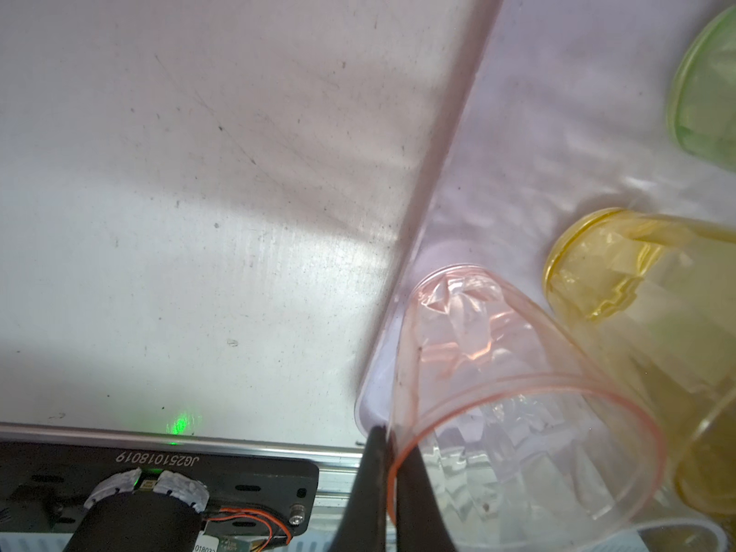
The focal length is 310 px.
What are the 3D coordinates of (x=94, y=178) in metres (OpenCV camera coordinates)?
(-0.108, -0.036, 0.129)

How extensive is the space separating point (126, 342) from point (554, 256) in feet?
0.720

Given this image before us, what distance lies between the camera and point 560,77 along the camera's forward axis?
0.117 m

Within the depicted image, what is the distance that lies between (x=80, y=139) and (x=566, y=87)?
0.625 feet

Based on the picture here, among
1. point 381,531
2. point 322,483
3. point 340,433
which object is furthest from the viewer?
point 322,483

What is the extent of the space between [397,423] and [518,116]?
0.393 feet

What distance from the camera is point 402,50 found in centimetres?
11.3

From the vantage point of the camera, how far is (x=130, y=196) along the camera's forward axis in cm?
13.3

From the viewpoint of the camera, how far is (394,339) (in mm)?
169

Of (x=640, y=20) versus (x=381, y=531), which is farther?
(x=640, y=20)

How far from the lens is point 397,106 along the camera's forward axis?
0.121 meters

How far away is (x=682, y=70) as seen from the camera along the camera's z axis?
4.52 inches

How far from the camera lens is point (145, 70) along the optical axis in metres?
0.114

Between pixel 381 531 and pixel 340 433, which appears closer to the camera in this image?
pixel 381 531

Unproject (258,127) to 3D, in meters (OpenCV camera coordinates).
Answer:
(-0.042, -0.054, 0.123)

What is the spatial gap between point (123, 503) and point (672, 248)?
29.0 centimetres

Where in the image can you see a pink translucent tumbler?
[518,405]

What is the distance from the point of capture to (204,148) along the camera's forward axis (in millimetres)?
126
